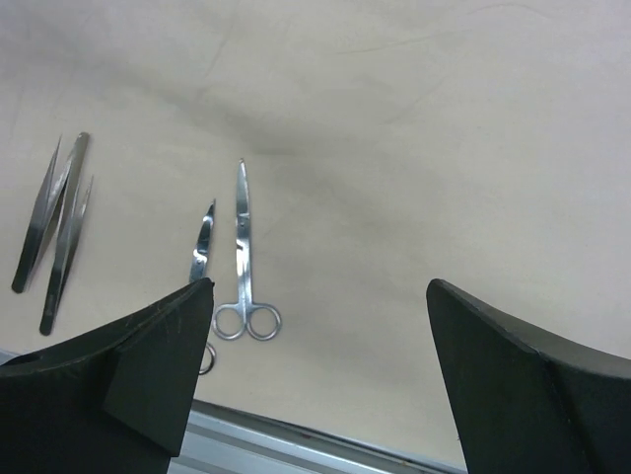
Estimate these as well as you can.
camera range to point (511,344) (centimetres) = 8.5
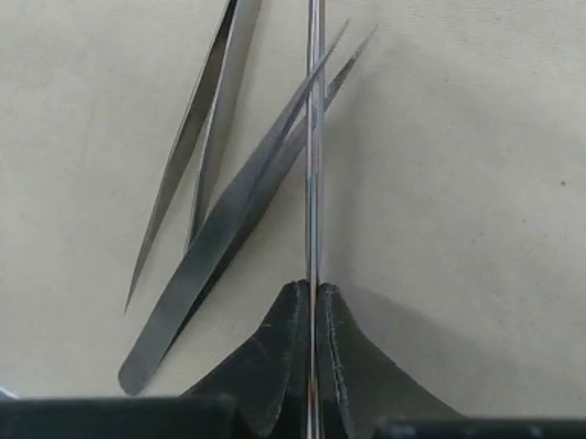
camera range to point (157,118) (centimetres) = 16.7
